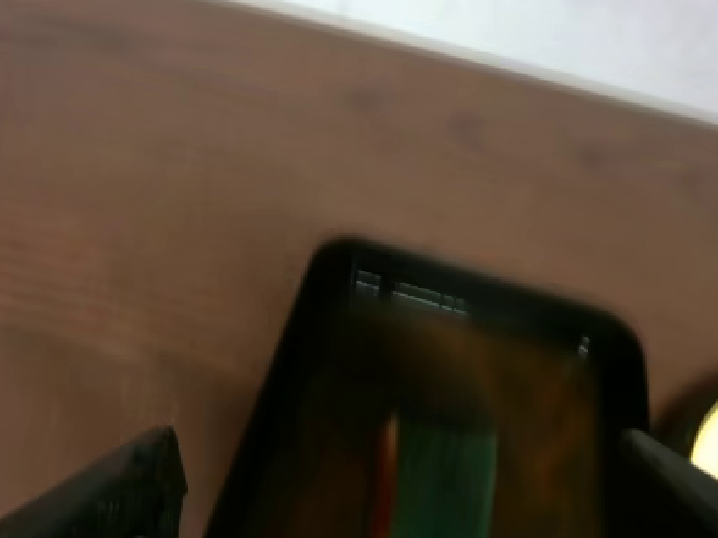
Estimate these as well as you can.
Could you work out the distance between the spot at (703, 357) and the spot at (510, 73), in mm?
295 mm

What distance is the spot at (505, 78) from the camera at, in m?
0.488 m

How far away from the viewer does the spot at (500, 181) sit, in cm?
40.7 cm

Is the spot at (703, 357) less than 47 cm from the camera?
yes

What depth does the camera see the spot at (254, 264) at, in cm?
33.1 cm

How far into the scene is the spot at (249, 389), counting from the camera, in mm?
285 mm

